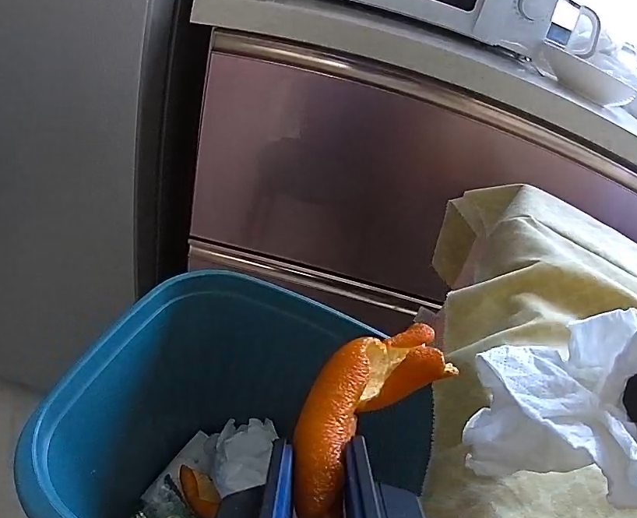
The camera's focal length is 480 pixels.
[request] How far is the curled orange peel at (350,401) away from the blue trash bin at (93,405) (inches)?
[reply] 7.1 inches.
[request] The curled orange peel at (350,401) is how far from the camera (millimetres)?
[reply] 124 millimetres.
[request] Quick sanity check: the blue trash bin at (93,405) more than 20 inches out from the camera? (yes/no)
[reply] No.
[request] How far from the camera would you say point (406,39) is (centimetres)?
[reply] 53.4 centimetres.
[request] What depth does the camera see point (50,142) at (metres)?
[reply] 0.552 metres.
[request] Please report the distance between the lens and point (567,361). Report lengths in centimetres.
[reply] 13.5 centimetres.
